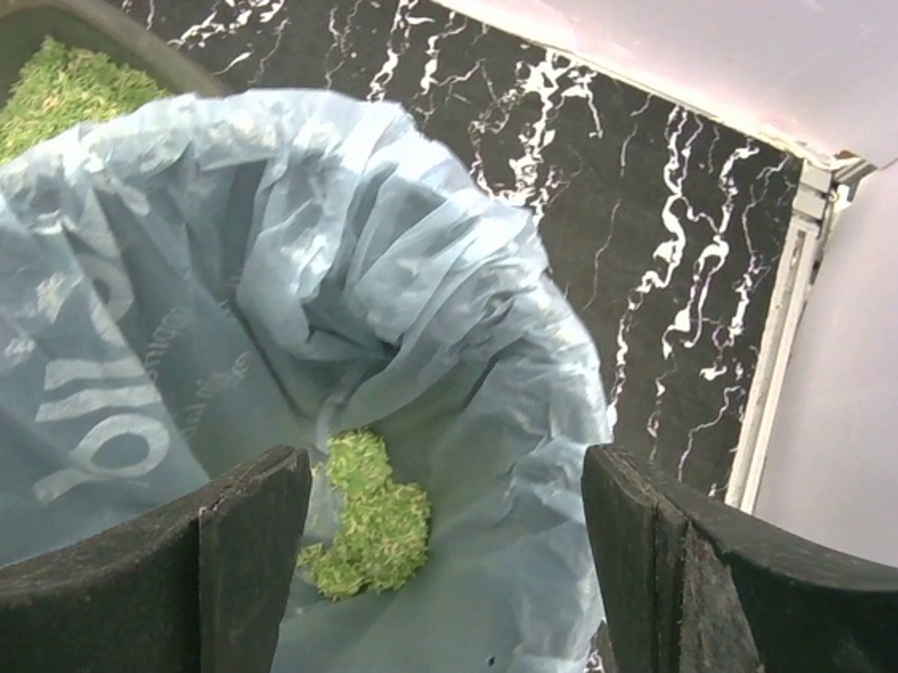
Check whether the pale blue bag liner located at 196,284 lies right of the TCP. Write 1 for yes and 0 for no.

0

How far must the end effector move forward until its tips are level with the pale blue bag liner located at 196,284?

10.5 centimetres

